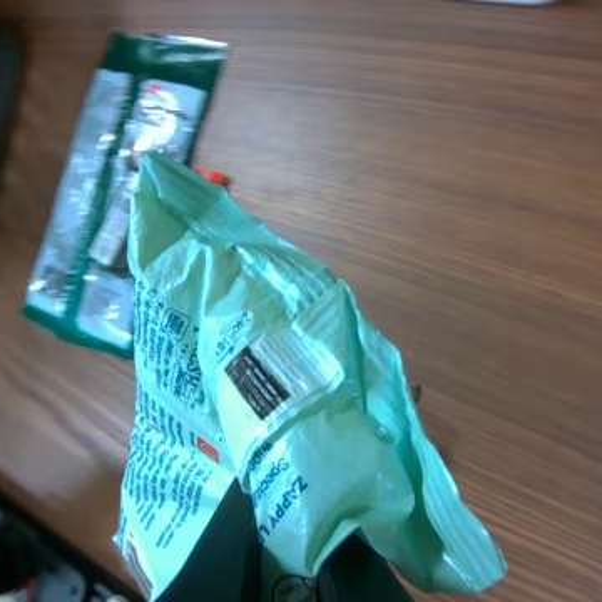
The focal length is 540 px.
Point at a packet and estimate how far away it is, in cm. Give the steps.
Pixel: (154, 77)
Edge pixels: (72, 340), (168, 37)
Span in the image = √((168 − 72)² + (340 − 37)²) = 318 px
Actual span ≈ 29.4 cm
Depth = focal length × actual span ÷ span in the image = 540 × 29.4 ÷ 318 = 49.9 cm
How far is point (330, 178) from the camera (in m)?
0.417
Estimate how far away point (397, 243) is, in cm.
39.2
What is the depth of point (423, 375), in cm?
38.0
